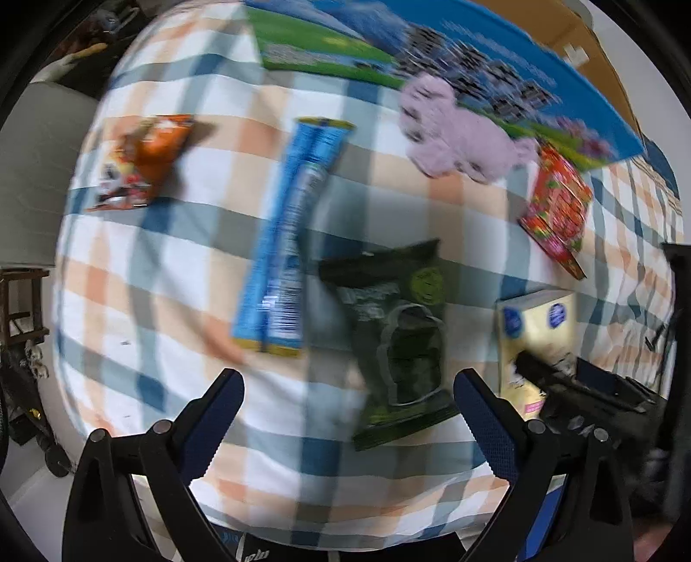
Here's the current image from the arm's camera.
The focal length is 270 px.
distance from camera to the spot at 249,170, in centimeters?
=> Approx. 16.1 centimeters.
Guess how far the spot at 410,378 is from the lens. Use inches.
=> Approx. 7.1 inches.
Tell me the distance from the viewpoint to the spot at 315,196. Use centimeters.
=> Approx. 16.8 centimeters.
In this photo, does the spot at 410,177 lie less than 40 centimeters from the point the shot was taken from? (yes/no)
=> Yes.
